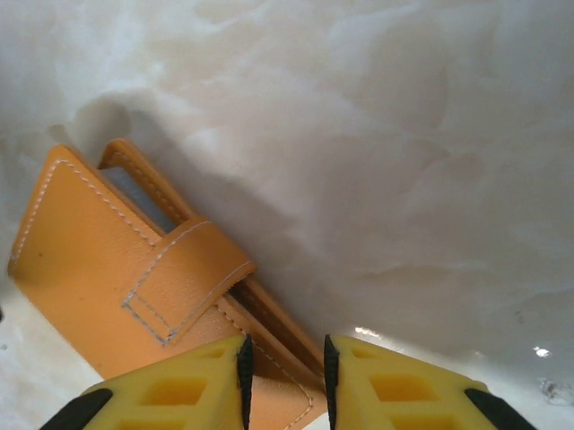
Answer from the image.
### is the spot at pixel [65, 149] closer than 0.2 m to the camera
yes

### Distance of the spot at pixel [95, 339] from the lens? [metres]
0.114 m

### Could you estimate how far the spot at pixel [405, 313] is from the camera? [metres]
0.098 m

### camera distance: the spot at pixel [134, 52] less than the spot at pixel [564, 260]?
no

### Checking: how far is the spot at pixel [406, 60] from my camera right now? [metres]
0.084 m

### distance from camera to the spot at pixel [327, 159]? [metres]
0.097 m

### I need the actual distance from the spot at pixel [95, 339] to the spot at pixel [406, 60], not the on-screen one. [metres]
0.123 m

